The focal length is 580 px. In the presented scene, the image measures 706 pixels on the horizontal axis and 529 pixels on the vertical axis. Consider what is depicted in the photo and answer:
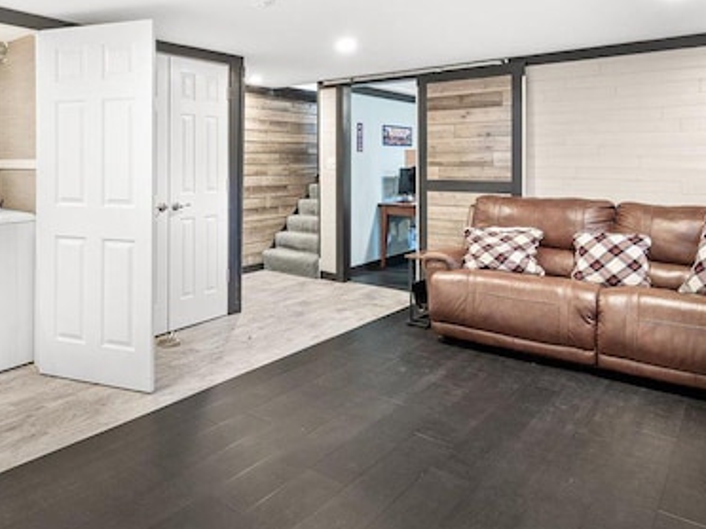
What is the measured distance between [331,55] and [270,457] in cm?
336

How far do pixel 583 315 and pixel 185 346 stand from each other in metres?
2.56

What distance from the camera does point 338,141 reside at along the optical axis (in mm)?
6088

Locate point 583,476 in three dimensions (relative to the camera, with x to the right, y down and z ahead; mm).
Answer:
(900, 846, 2617)

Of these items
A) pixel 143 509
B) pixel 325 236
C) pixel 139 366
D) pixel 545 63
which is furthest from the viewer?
pixel 325 236

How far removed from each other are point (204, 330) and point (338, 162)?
8.36 feet

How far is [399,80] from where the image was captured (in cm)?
568

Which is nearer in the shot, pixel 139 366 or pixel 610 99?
pixel 139 366

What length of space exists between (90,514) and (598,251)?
3.49 metres

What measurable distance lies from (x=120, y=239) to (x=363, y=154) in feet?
13.1

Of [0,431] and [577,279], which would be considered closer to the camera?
[0,431]

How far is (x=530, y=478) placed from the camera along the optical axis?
256cm

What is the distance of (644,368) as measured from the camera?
3.70 metres

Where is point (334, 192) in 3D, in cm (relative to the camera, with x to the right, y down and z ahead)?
(-22, -78, 623)

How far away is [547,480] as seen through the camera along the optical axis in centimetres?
256

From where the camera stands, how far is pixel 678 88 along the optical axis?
446 cm

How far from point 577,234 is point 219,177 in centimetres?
271

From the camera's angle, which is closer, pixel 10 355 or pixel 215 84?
pixel 10 355

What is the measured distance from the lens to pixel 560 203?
4.62 metres

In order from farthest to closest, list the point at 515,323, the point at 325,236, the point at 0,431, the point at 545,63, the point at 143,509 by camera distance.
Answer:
the point at 325,236 → the point at 545,63 → the point at 515,323 → the point at 0,431 → the point at 143,509

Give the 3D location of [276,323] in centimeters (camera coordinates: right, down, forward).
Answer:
(-64, 46, 466)

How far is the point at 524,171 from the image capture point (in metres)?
5.05

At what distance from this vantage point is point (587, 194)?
487 cm
